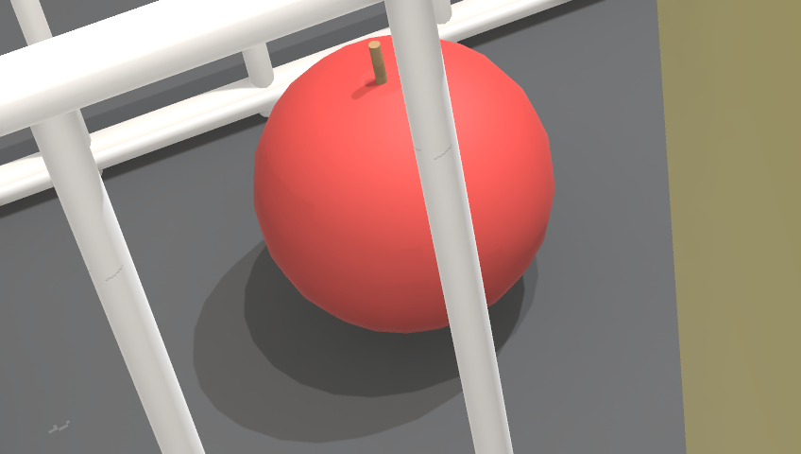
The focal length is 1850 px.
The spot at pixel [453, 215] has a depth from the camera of 10.8 inches.
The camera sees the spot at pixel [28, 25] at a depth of 17.3 inches.
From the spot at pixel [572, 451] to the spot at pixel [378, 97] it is 3.4 inches.
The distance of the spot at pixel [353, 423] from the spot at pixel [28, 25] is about 4.9 inches.
